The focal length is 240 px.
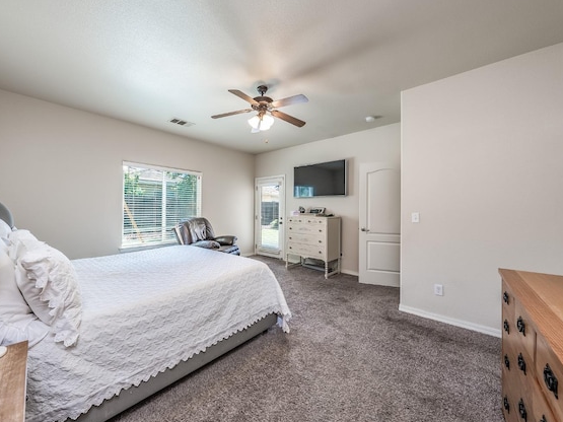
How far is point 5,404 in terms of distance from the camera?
0.60 meters

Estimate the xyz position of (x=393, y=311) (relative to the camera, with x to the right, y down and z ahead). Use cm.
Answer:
(132, 121, 292)

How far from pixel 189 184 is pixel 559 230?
5.10m

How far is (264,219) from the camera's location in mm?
5989

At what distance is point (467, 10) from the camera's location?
1.81 meters

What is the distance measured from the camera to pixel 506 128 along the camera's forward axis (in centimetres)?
240

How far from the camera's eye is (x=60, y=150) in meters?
3.12

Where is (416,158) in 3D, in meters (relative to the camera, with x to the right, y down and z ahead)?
(1.55, -0.61, 2.87)

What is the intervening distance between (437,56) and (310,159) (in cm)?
299

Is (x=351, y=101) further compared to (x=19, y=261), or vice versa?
(x=351, y=101)

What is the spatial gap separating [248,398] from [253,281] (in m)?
0.85

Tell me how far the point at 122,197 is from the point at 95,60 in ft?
7.13

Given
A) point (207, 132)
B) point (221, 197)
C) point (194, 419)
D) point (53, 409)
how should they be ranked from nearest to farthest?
1. point (53, 409)
2. point (194, 419)
3. point (207, 132)
4. point (221, 197)

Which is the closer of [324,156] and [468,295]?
[468,295]

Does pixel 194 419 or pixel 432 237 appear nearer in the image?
pixel 194 419

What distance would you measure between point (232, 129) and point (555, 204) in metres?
4.04

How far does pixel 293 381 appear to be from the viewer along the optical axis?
1.72m

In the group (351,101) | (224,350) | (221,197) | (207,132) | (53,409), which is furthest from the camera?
(221,197)

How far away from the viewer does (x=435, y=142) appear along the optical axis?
2752mm

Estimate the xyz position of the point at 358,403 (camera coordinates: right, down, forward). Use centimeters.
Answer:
(49, 125, 157)

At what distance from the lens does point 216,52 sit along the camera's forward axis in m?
2.13

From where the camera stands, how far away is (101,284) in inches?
68.4

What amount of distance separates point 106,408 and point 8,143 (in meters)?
3.39
